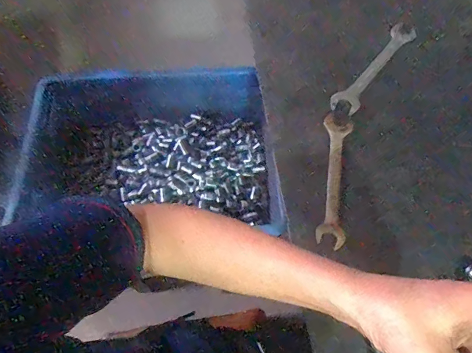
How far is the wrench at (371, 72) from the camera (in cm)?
52.7
